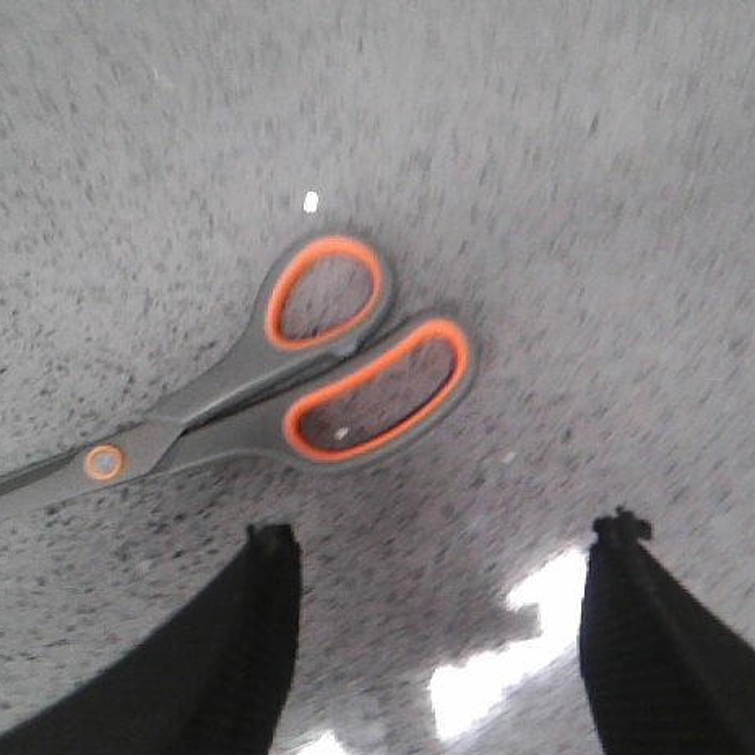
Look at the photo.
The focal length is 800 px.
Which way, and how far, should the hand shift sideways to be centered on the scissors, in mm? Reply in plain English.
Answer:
Compared with the fingertips, the scissors sits off to the side by 67 mm left.
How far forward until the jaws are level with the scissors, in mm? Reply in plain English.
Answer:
Projected onto the approach axis, the distance from the fingertips to the scissors comes to 136 mm.
